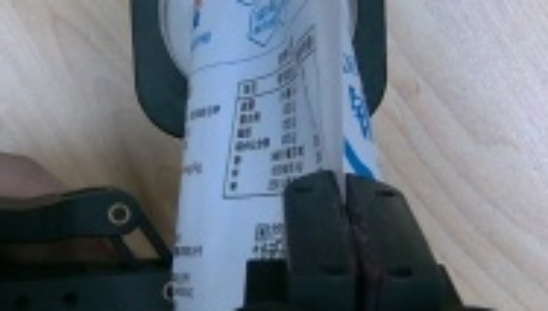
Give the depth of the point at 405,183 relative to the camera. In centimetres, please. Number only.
27
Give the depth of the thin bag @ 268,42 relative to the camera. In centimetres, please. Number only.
14
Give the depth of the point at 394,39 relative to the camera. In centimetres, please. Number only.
27
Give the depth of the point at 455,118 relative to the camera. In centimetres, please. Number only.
27
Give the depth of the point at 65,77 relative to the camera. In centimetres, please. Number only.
27
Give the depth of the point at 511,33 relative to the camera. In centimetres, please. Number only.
27
